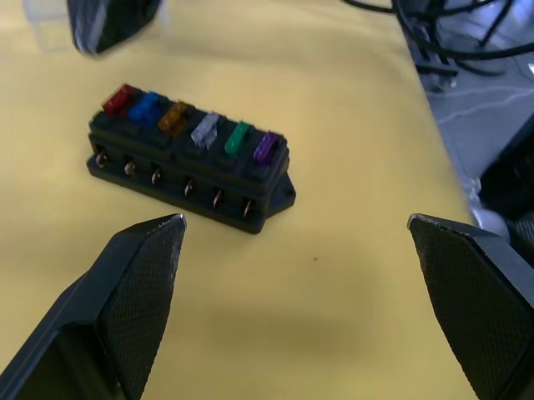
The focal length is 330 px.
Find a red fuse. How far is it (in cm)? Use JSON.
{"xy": [119, 99], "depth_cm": 16.0}
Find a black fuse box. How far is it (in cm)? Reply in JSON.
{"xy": [204, 162], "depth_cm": 15.0}
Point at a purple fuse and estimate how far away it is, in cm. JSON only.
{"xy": [262, 156], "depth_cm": 14.8}
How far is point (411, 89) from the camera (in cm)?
25.9
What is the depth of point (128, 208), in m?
0.168
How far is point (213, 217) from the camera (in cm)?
16.2
